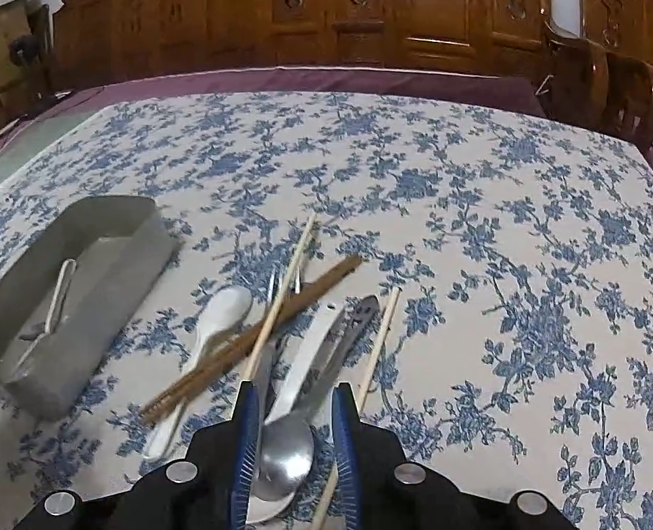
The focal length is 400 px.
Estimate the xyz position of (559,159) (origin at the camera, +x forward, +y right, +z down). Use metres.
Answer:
(0.459, 0.311, -0.145)

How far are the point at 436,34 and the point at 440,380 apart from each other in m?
1.15

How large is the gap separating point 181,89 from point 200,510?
4.352 feet

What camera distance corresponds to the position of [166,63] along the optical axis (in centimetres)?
136.8

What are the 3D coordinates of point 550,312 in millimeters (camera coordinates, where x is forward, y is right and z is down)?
(279, 176, 33)

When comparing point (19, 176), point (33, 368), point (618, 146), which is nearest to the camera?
point (33, 368)

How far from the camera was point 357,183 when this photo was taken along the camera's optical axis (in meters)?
0.42

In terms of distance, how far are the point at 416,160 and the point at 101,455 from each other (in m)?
0.43

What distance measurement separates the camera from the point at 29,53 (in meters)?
1.27

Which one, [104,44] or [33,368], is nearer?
[33,368]

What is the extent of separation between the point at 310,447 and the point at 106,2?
75.42 inches

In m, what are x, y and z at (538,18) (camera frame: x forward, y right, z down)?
(0.920, 0.648, -0.748)

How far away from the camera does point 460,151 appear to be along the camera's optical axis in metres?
0.47

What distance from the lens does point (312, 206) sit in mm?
395

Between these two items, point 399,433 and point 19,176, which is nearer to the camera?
point 399,433

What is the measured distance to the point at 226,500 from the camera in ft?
0.22

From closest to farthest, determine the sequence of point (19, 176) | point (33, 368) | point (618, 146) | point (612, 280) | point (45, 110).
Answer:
1. point (33, 368)
2. point (612, 280)
3. point (618, 146)
4. point (19, 176)
5. point (45, 110)

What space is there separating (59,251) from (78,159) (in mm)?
322

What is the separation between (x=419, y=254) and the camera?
33.4 cm

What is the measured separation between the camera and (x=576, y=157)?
467 millimetres

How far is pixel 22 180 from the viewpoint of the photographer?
56.0cm

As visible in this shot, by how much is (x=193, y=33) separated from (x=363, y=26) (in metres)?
0.64

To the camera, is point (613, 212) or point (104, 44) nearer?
point (613, 212)
